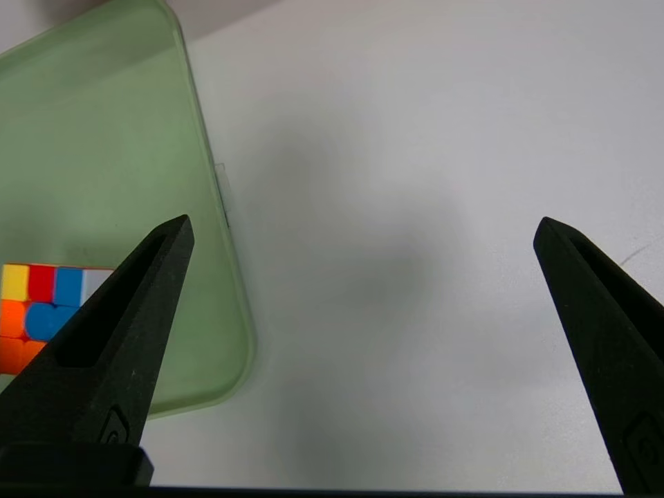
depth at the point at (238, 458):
0.265 metres.
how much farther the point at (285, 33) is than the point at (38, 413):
0.216 metres.
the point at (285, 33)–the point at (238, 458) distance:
0.260 metres.
